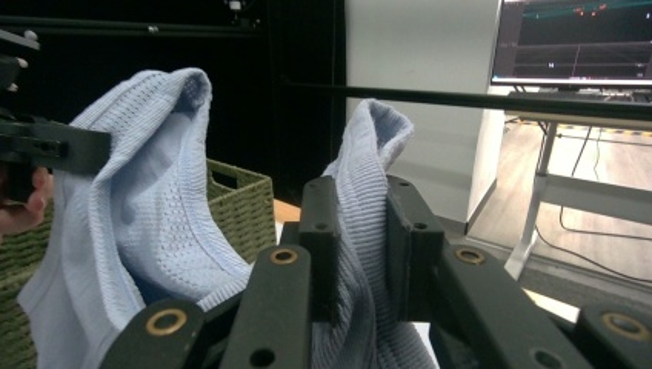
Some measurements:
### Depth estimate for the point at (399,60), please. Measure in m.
~1.59 m

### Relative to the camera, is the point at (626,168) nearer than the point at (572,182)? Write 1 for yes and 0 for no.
0

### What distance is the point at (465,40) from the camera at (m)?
~1.43 m

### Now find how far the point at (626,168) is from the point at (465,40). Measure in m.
~2.19 m

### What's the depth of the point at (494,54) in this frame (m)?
~1.43 m

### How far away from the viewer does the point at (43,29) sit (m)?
~0.86 m

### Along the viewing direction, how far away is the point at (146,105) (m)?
~0.18 m

